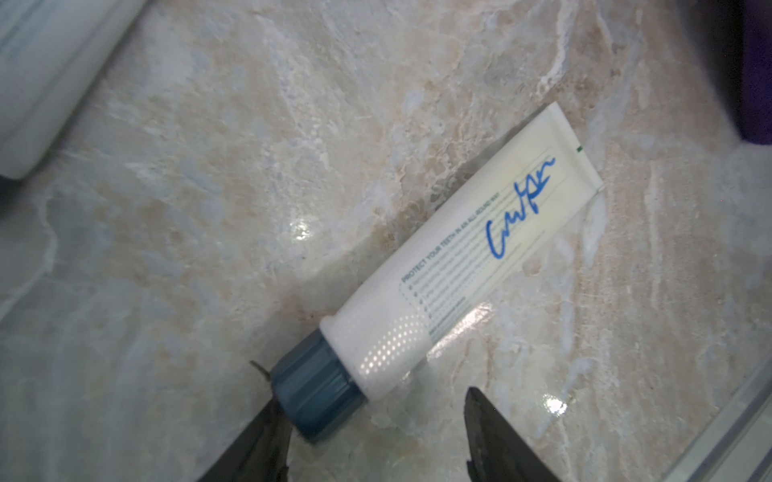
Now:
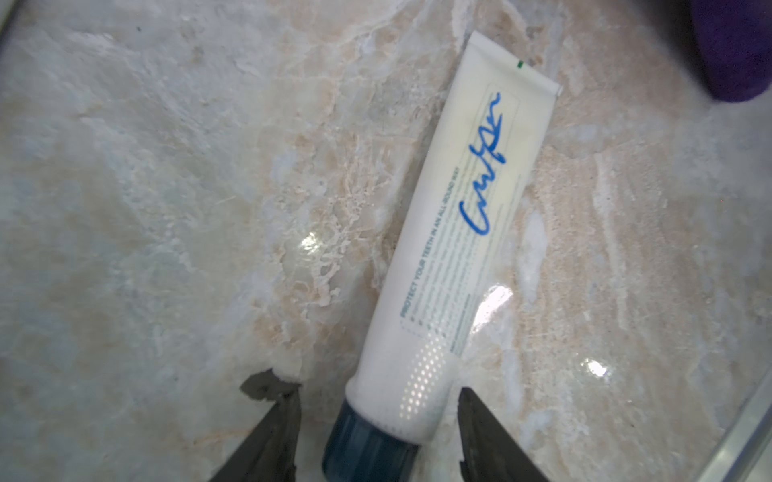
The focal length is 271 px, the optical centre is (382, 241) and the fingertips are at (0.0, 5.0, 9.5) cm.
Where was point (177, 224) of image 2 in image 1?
[321, 127]
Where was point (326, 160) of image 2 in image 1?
[447, 106]
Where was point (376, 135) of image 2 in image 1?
[488, 97]
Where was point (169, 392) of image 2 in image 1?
[296, 268]
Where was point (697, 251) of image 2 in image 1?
[716, 259]
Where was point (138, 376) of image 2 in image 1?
[273, 247]
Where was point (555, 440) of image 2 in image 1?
[592, 385]
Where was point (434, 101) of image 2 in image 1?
[536, 82]
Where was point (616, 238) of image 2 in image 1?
[657, 233]
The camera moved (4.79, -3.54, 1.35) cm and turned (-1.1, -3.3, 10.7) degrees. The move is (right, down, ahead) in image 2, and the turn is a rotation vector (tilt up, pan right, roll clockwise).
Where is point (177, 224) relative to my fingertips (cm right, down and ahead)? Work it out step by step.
Same point in image 1: (321, 127)
Lens distortion: small
Without the rotation = (321, 127) rotated by (1.1, 3.3, -10.7) degrees = (316, 134)
Shift in x = 316 - 177 = 139 px
Pixels from centre = 316 - 382 = -66 px
Depth = (focal length * move right - pixels from centre * move ahead) / shift = (271 * 4.79 - (-66) * 1.35) / 139 = (1298.09 - (-89.1)) / 139 = 1387.19 / 139 = 10.0 cm
Right of the camera = (x - centre x) * depth / focal length = (177 - 382) * 10.0 / 271 = -7.6 cm
Down from the camera = (y - centre y) * depth / focal length = (224 - 241) * 10.0 / 271 = -0.6 cm
Offset = (right, down, depth) - fingertips = (-7.6, -0.6, 10.0) - (0.0, 5.0, 9.5) = (-7.6, -5.6, 0.5) cm
Would closing now pinch that exact spot? no
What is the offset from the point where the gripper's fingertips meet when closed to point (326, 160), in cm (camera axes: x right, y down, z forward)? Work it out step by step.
Same point in image 1: (447, 106)
Lens distortion: small
Without the rotation = (447, 106) rotated by (1.1, 3.3, -10.7) degrees = (437, 86)
Shift in x = 437 - 326 = 111 px
Pixels from centre = 437 - 382 = 55 px
Depth = (focal length * move right - pixels from centre * move ahead) / shift = (271 * 4.79 - 55 * 1.35) / 111 = (1298.09 - 74.25) / 111 = 1223.84 / 111 = 11.0 cm
Right of the camera ~ -2.3 cm
Down from the camera ~ -3.1 cm
Offset = (right, down, depth) - fingertips = (-2.3, -3.1, 11.0) - (0.0, 5.0, 9.5) = (-2.3, -8.1, 1.5) cm
Would closing now pinch that exact spot? no
